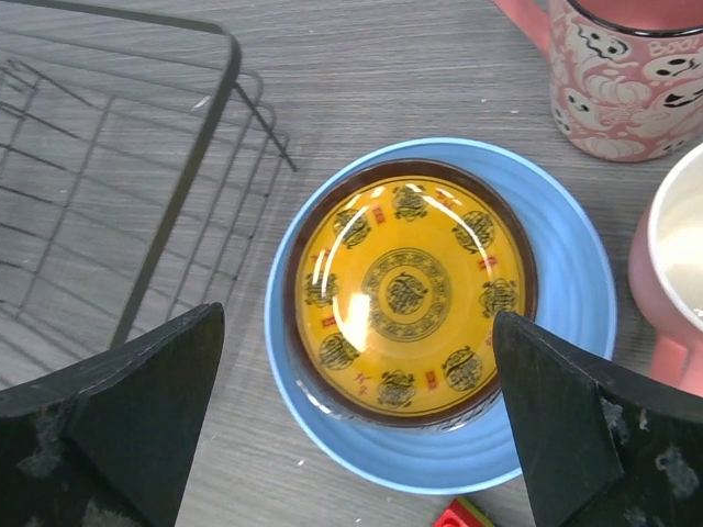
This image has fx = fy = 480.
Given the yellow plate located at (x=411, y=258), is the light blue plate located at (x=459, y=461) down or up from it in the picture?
Down
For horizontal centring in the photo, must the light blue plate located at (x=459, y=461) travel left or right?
Left
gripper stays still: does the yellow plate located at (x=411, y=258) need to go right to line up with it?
No
